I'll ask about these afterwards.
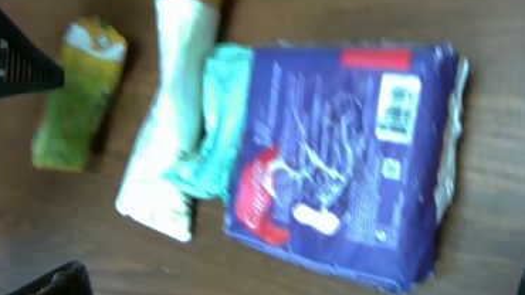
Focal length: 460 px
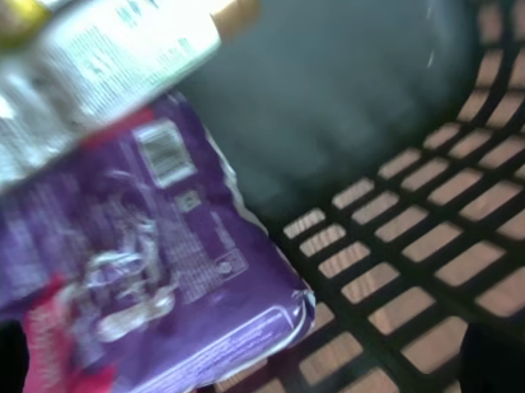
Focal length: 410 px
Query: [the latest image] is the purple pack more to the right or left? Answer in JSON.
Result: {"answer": "left"}
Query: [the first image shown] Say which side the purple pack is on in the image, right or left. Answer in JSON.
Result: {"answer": "right"}
